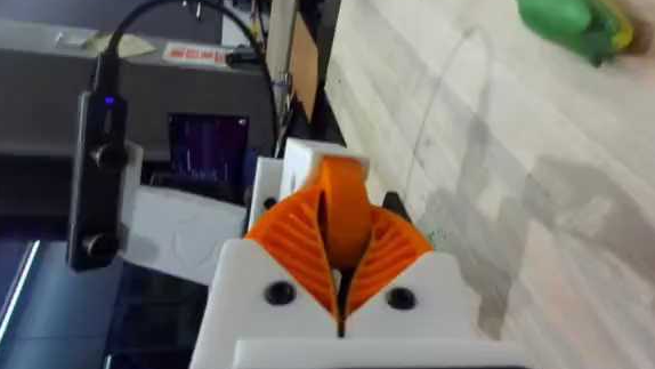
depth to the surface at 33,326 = 188.3 in
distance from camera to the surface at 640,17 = 8.5 in
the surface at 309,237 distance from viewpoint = 6.6 in
